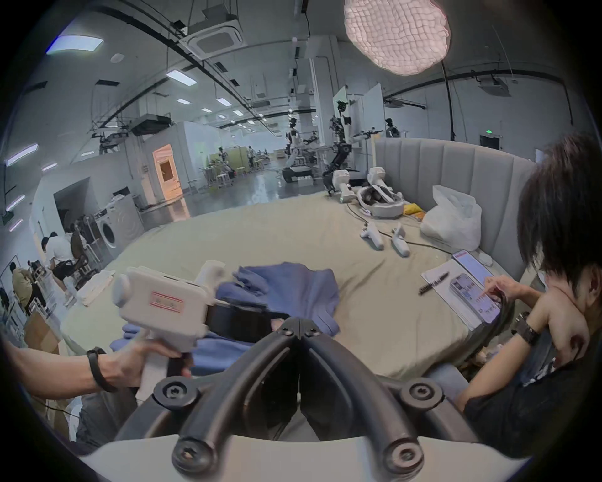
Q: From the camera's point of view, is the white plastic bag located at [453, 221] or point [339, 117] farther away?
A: Point [339, 117]
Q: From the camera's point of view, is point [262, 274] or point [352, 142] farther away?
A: Point [352, 142]
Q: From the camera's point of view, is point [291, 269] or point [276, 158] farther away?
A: Point [276, 158]
